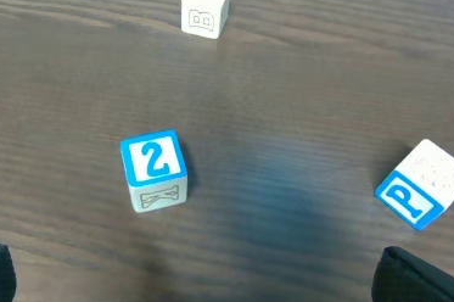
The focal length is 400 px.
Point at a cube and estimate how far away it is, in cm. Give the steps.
Location: (421, 188)
Edge pixels: (399, 214), (449, 154)
Apparent size = √((449 - 399)² + (214 - 154)²) = 78 px
Physical size ≈ 4.1 cm
Depth = focal length × physical size / apparent size = 400 × 4.1 / 78 = 21.0 cm
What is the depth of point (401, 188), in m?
0.21
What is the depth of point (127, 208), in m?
0.22
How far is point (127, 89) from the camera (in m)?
0.27
